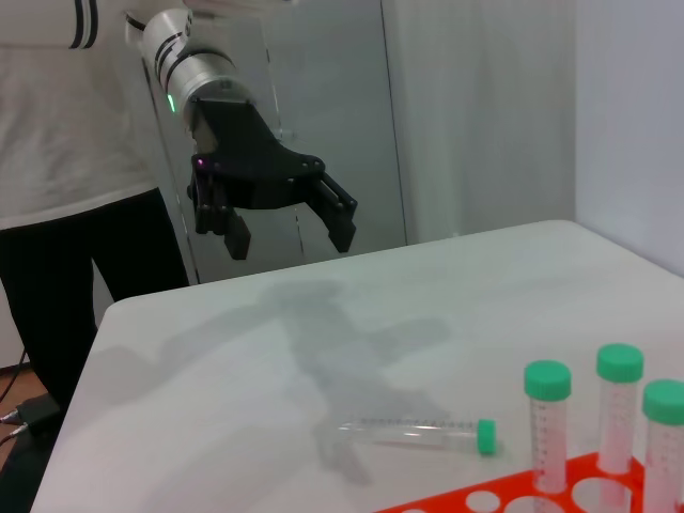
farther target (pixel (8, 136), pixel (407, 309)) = pixel (8, 136)
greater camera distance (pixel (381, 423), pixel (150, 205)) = pixel (150, 205)
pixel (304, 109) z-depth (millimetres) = 1941
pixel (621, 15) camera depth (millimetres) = 705
